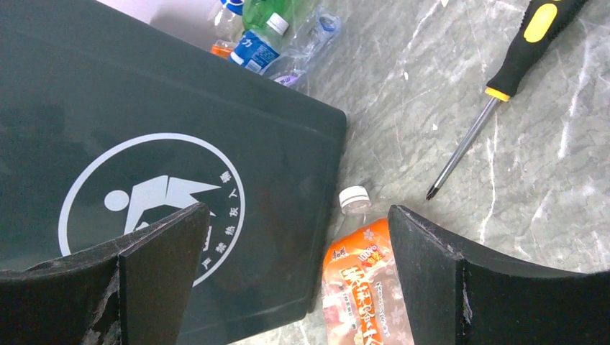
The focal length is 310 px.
<question>If the bottle near (255, 53) were pushed to the screwdriver near (549, 16), would it move closer to the viewer or farther from the viewer?</question>
<answer>closer</answer>
<question>Looking across the image horizontally, which side of the bottle near (255, 53) are the gripper fingers on?</question>
<answer>right</answer>
<question>Holding the screwdriver near (549, 16) in place, does the gripper have to shift left to align with it horizontally?</question>
<answer>No</answer>
